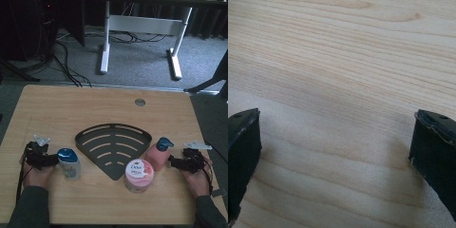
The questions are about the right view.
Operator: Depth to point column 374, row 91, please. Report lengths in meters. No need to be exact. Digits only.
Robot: 0.13
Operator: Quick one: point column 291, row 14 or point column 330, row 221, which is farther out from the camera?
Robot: point column 291, row 14
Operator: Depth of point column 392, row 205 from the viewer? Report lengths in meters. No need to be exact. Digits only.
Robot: 0.10
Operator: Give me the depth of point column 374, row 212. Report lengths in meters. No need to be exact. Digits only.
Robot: 0.10
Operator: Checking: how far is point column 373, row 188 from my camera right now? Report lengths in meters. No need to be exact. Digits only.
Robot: 0.10
